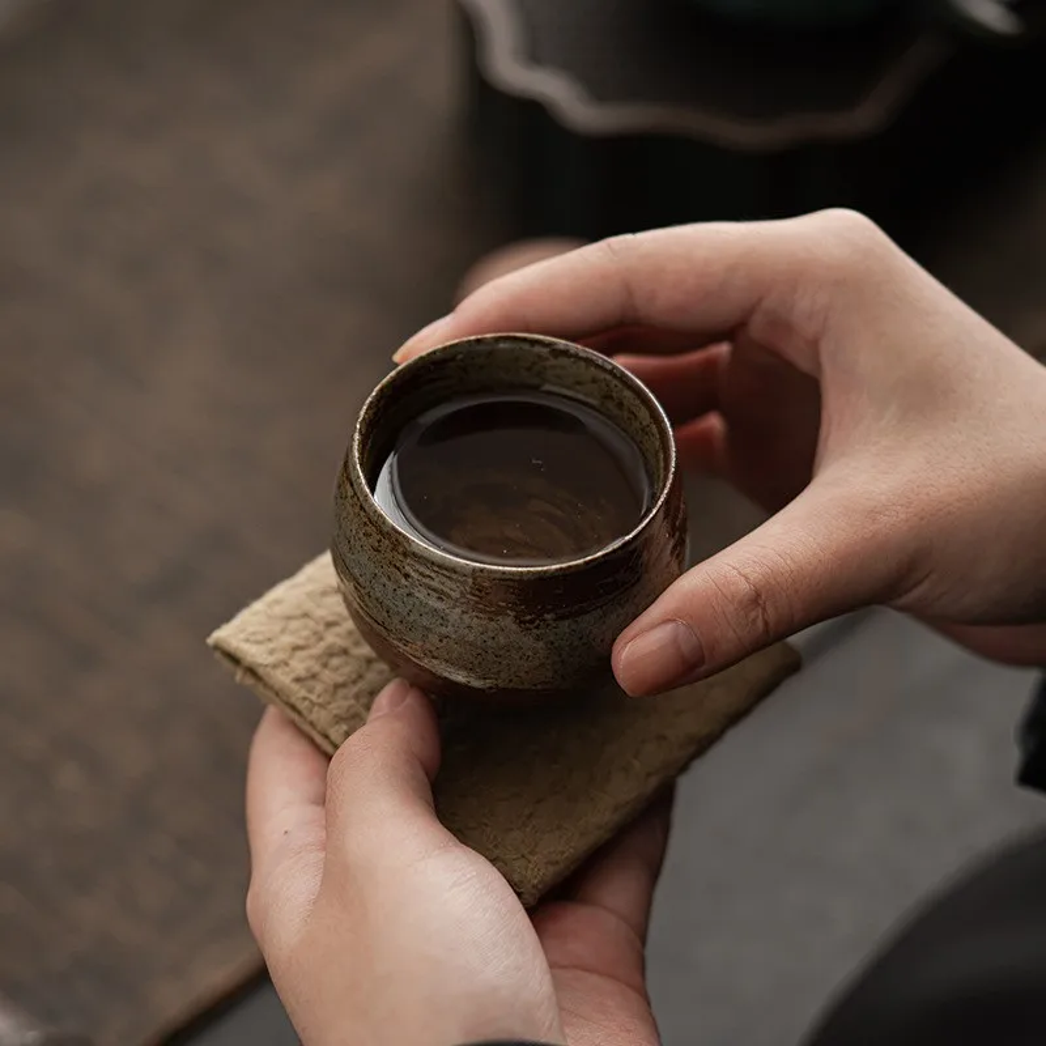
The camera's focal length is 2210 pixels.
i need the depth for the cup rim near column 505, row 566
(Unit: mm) approximately 427 mm
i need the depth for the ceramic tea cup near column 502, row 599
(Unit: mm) approximately 419 mm
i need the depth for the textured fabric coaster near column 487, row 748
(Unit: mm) approximately 475 mm
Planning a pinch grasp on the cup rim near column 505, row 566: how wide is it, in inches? approximately 2.5 in
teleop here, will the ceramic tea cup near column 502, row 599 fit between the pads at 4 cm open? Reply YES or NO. NO
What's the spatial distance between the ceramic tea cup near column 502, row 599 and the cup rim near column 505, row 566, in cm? approximately 1.0 cm
